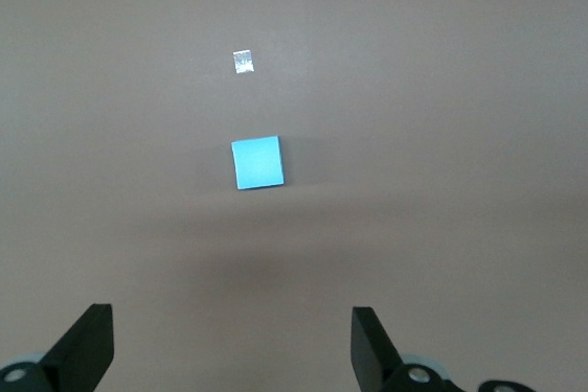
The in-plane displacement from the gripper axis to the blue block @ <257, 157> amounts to 0.7 centimetres to the right and 3.4 centimetres up.
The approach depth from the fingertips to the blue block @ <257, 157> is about 38.4 centimetres.
